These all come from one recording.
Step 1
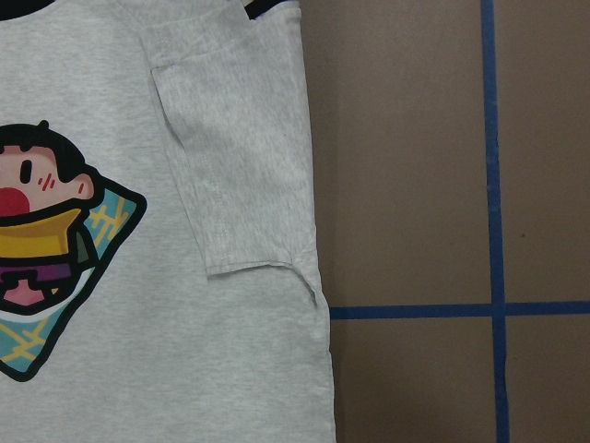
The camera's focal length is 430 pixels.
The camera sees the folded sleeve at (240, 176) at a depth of 337 millimetres.
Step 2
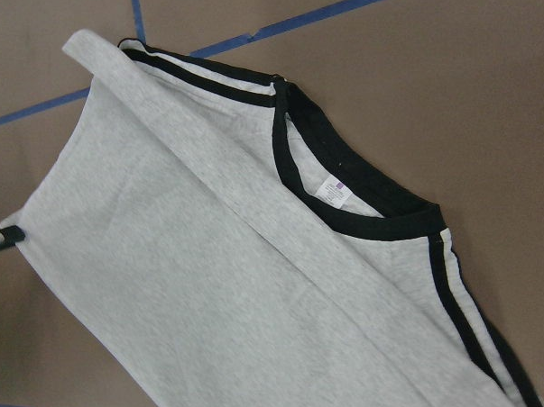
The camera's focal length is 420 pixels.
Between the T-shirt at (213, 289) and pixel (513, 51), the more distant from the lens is the T-shirt at (213, 289).
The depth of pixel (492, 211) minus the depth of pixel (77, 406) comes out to -196 millimetres.
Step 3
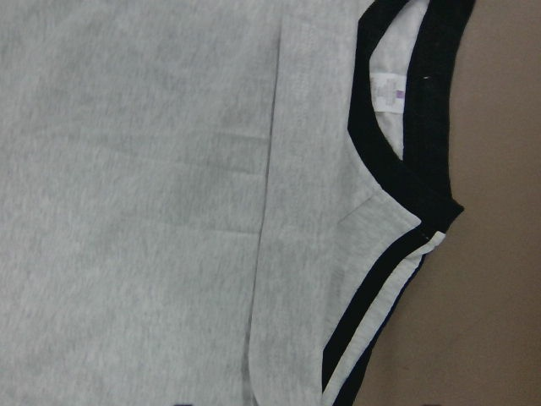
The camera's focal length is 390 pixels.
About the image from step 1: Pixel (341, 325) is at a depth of 337 millimetres.
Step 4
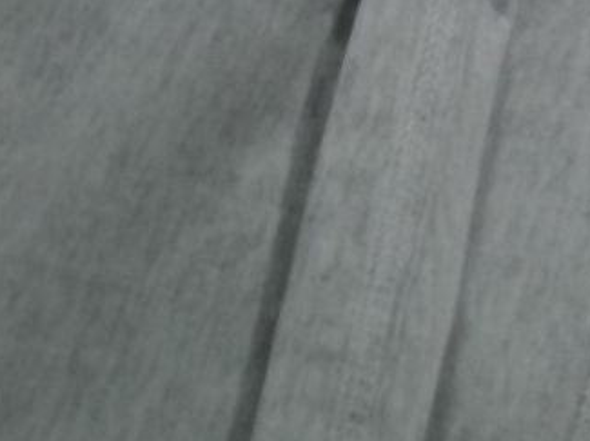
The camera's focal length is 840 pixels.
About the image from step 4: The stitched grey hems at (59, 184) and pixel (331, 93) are 51 millimetres apart.
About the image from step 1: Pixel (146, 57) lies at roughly 352 millimetres from the camera.
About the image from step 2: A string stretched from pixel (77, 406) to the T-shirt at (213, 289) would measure 264 millimetres.
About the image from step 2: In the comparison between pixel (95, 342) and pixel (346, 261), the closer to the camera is pixel (346, 261).
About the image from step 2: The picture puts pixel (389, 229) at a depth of 346 millimetres.
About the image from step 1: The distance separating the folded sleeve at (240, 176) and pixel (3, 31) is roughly 240 millimetres.
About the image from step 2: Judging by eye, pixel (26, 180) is 528 millimetres from the camera.
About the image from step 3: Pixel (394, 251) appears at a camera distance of 241 millimetres.
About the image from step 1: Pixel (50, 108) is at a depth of 355 millimetres.
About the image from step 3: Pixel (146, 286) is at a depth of 253 millimetres.
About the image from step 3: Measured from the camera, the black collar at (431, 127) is 247 millimetres away.
